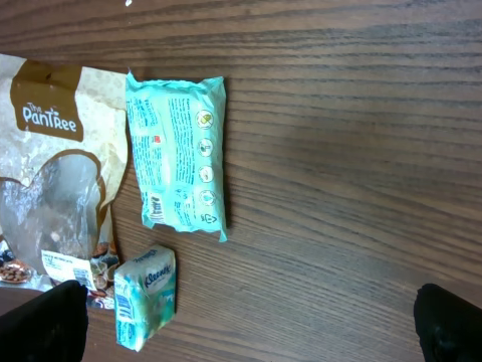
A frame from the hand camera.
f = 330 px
**Which way, and how far, should the hand shift sideways to be centered on the bag at column 51, row 160?**
left by 7.4 in

**How far must you still advance to be level with the bag at column 51, row 160?**
about 7.9 in

